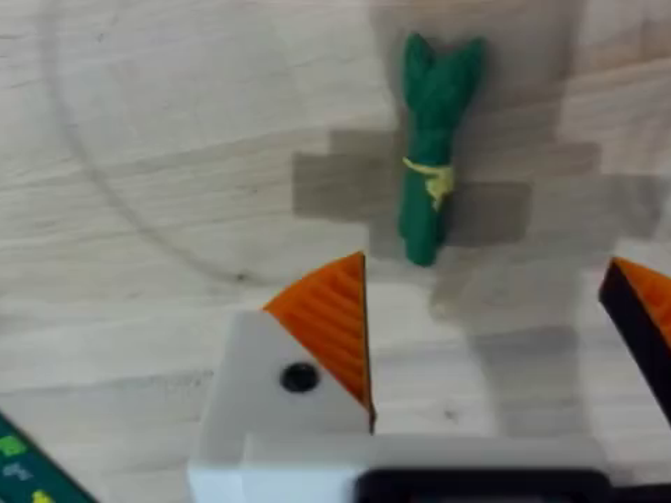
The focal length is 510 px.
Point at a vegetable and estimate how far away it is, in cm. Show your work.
Position in the image: (431, 147)
Edge pixels: (439, 248), (444, 52)
Size in the image = √((444 - 439)² + (248 - 52)²) = 196 px
Actual size ≈ 9.2 cm
Distance from the camera = focal length × actual size / size in the image = 510 × 9.2 / 196 = 23.9 cm
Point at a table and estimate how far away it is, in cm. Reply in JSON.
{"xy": [132, 166], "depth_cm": 26.1}
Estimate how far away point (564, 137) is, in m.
0.24
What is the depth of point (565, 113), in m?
0.23
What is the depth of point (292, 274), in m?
0.29
